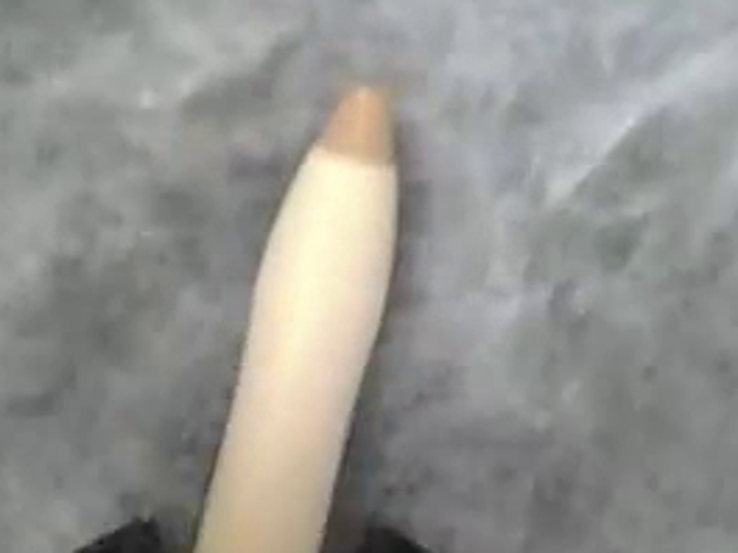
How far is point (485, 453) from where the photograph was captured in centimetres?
12.4

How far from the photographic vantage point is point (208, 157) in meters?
0.117

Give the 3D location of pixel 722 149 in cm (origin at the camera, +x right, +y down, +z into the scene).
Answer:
(3.2, -1.1, 11.8)

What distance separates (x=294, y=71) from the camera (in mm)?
115

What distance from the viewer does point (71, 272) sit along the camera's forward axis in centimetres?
12.0

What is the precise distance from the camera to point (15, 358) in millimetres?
121

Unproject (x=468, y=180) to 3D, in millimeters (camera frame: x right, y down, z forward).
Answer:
(9, -9, 118)

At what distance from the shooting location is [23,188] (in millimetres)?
118

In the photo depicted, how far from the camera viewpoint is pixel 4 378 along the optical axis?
12.1 centimetres

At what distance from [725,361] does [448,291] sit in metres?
0.027

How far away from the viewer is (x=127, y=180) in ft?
0.386

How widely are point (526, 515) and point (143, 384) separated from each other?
0.040 m

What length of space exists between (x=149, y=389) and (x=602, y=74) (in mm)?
52

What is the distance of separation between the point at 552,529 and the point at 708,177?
0.037 m

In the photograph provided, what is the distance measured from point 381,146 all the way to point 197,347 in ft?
0.090

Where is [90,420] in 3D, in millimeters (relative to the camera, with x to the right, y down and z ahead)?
(-28, 14, 123)

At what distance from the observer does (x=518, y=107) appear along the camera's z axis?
11.7 centimetres
